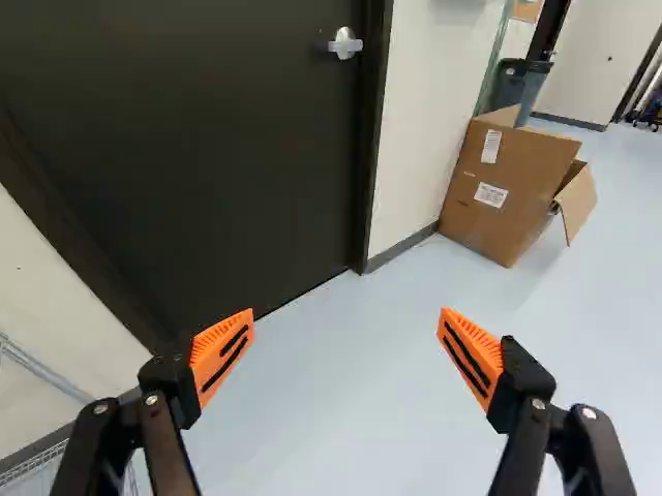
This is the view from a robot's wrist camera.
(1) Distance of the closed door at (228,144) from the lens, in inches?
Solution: The z-distance from the camera to the closed door at (228,144) is 26.3 in.
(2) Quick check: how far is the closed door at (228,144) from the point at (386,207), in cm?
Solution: distance from the closed door at (228,144) to the point at (386,207) is roughly 70.8 cm
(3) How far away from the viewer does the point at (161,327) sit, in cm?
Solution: From the viewpoint of this photo, the point at (161,327) is 76.4 cm away.
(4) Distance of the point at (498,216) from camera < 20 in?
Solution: no
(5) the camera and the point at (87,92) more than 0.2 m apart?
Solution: yes
